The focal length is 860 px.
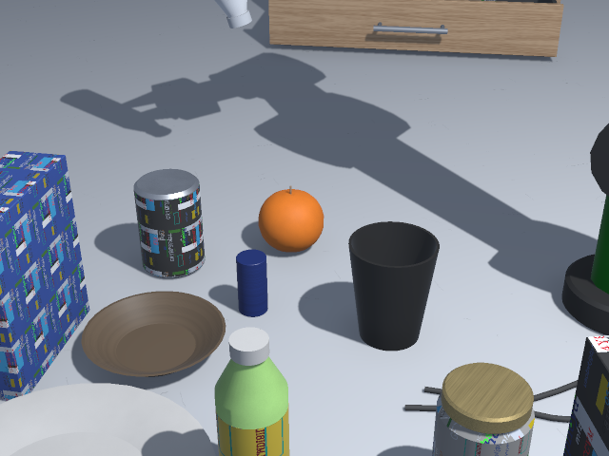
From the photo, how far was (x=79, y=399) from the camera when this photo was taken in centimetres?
79.3

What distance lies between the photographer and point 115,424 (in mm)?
772

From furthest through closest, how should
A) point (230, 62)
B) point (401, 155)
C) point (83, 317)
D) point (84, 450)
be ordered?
point (230, 62) → point (401, 155) → point (83, 317) → point (84, 450)

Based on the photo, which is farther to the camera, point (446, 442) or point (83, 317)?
point (83, 317)

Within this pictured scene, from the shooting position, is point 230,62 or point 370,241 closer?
point 370,241

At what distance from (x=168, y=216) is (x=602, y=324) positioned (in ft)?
1.567

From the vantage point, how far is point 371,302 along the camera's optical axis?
0.845 meters

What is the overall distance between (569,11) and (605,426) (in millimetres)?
1562

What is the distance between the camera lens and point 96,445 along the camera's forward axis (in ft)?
2.474

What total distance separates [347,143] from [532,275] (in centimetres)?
42.6

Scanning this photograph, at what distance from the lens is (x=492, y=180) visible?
3.985 feet

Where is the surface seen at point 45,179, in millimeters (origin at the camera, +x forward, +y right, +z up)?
(810, -245, 46)

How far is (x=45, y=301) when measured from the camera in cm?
83.2

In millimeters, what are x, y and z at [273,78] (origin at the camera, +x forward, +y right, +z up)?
(1587, -57, 278)

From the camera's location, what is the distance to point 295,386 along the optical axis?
32.60 inches

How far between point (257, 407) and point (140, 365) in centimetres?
25.0

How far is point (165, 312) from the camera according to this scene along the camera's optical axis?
0.918 m
